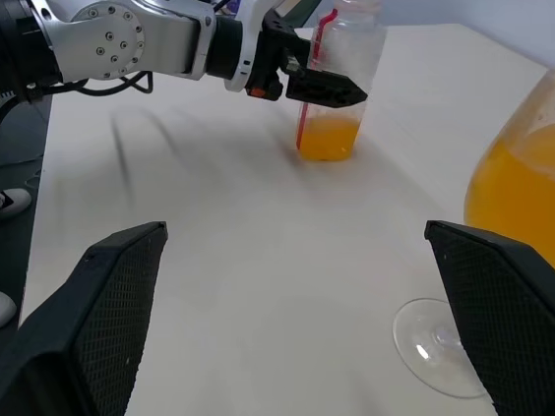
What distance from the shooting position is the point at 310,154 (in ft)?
1.30

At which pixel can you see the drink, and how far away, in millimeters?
[327, 140], 383 millimeters

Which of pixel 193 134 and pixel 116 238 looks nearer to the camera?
pixel 116 238

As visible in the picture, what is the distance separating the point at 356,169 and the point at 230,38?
17.4 cm

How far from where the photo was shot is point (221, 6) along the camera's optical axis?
0.33m

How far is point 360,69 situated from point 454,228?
0.879ft

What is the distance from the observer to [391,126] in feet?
1.53

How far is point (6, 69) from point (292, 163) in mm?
250

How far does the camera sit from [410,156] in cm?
42.0

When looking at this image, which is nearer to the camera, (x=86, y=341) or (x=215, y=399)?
(x=86, y=341)

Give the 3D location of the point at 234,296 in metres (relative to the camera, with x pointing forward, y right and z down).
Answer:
(0.268, -0.030, 0.061)

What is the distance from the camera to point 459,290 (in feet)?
0.30

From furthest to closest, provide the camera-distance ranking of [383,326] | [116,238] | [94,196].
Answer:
[94,196] > [383,326] > [116,238]

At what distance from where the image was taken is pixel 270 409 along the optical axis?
21.5 cm

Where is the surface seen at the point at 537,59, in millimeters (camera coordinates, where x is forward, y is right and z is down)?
(696, 458, -262)

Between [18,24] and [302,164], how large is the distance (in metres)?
0.26

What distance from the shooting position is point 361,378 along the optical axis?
0.771 ft

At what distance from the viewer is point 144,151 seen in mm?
384
